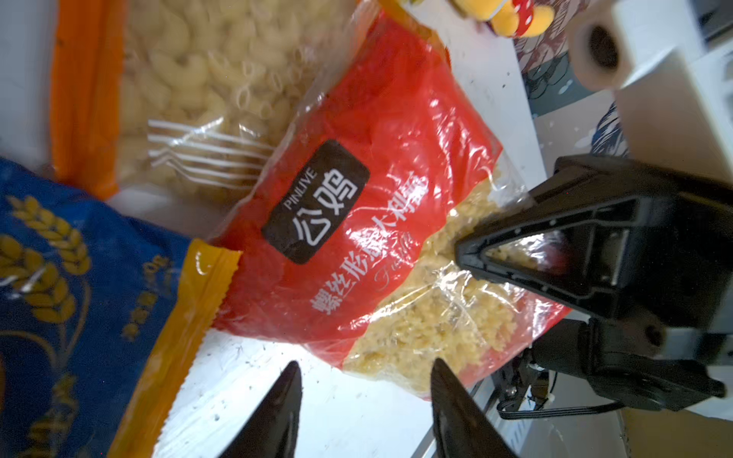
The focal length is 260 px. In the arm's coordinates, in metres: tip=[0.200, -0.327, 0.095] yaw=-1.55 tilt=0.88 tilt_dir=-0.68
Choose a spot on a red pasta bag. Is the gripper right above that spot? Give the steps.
Red pasta bag: pixel (383, 182)
Spot straight below the gripper: (311, 346)
Gap right in the image ≈ 0.010 m
Gap up in the image ≈ 0.070 m
Image right, in the arm's axes = (cos(yaw), sin(yaw)) = (cos(-1.55), sin(-1.55)) = (0.021, -1.000)
Image up, in the arm's axes = (-sin(yaw), cos(yaw)) = (1.000, 0.021)
Move = gap right × image right + gap up × image up = 0.010 × (0.021, -1.000) + 0.070 × (1.000, 0.021) = (0.070, -0.009) m
Goal = tip + move = (0.200, -0.327) + (0.070, -0.009) = (0.270, -0.336) m
Distance to move = √(0.070² + (-0.009)²) = 0.071 m
Lined up (within 0.02 m)? 0.071 ≥ 0.02, so no
